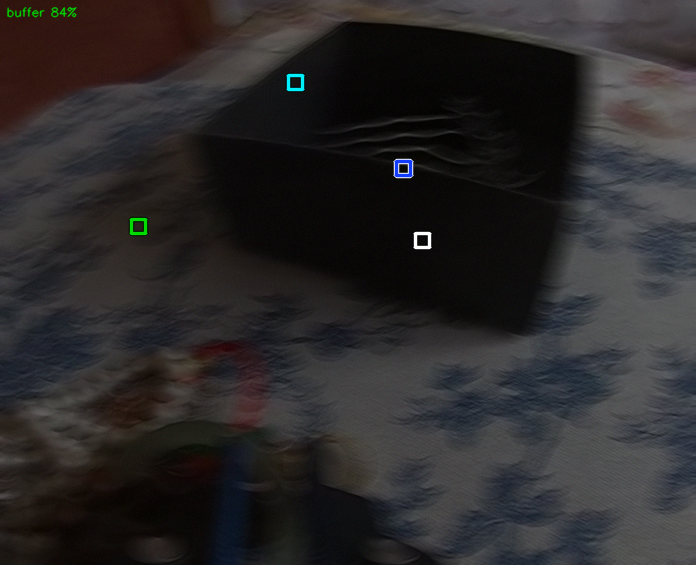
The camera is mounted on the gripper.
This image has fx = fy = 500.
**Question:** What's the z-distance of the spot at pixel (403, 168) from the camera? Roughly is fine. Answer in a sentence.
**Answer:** I'd say 14 cm.

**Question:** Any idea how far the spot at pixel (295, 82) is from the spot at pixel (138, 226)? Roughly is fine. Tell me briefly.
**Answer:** Roughly 10 cm in a straight line.

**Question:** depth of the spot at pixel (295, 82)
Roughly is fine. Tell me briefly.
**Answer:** Looks like 21 cm.

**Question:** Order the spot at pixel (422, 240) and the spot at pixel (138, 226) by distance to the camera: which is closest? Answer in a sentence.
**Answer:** The spot at pixel (422, 240) is the nearer one.

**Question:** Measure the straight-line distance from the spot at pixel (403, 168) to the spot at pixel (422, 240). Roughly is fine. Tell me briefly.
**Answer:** 3 cm or so.

